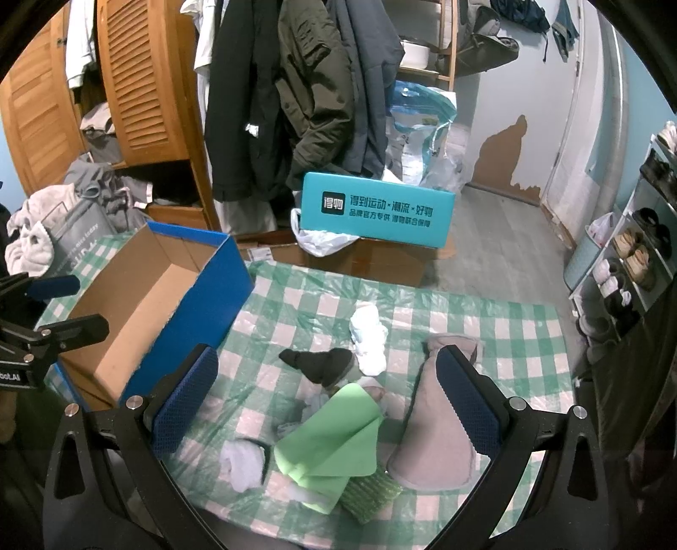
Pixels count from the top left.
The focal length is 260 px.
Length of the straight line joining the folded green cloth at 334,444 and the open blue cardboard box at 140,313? 399 millimeters
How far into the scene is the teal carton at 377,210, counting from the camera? 555 millimeters
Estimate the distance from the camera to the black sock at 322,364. 311 millimeters
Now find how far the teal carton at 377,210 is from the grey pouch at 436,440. 460 millimeters
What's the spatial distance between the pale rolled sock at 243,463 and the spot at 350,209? 511 millimeters
